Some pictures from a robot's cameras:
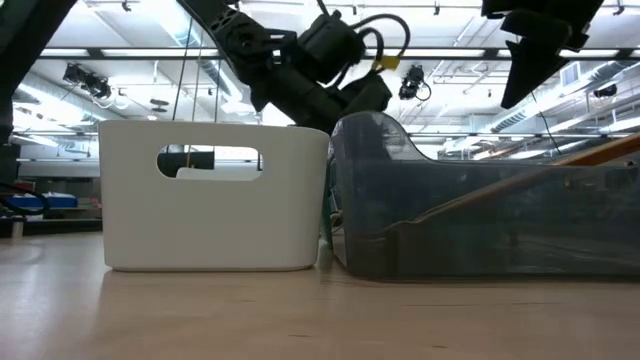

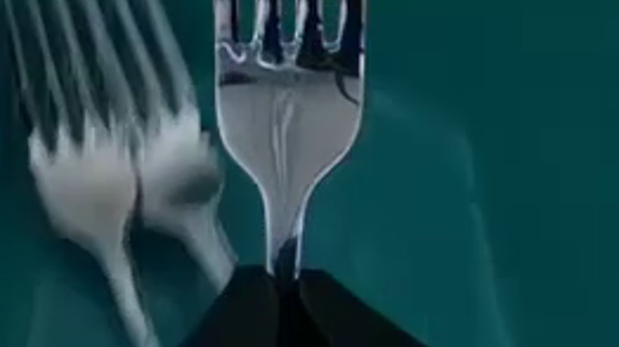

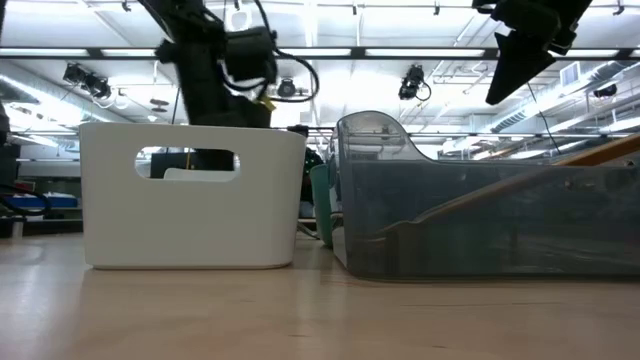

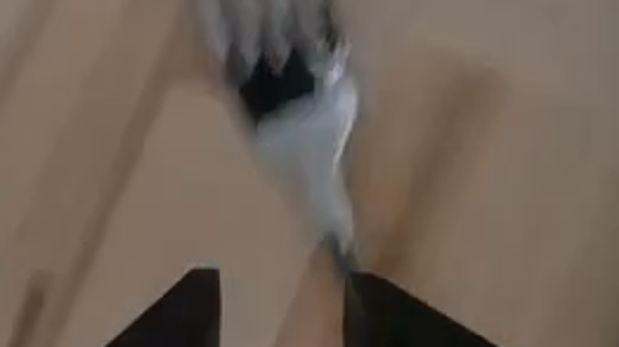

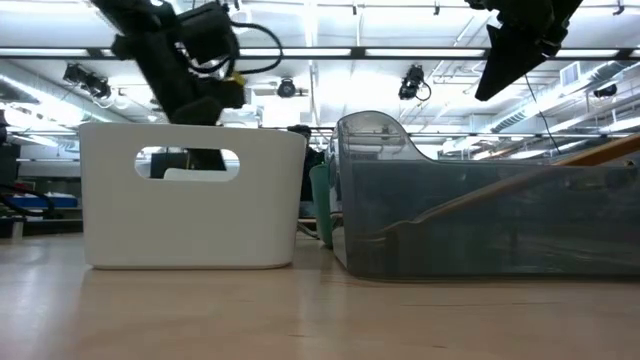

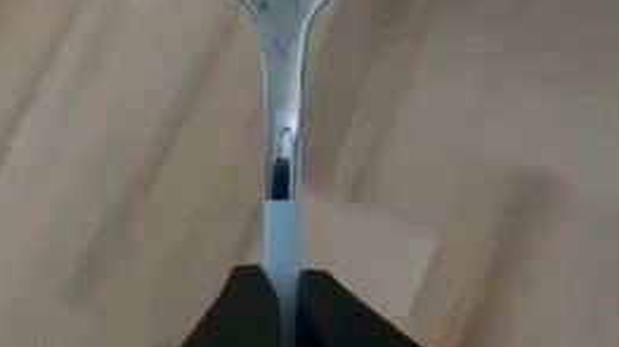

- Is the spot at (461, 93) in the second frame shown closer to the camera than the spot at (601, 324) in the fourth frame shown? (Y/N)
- N.
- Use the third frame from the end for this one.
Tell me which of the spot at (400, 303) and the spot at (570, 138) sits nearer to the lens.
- The spot at (400, 303).
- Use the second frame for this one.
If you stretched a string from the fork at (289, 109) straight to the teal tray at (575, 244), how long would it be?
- 9.2cm.
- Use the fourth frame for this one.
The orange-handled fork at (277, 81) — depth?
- 16.1cm.
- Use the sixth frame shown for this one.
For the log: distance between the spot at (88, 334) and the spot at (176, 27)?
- 8.5cm.
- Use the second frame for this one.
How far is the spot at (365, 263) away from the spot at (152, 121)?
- 6.2cm.
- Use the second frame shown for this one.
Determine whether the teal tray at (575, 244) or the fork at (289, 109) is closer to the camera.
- The fork.
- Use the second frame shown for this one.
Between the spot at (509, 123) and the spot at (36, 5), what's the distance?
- 11.5cm.
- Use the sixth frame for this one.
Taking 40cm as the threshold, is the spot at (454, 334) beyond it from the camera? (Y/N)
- N.
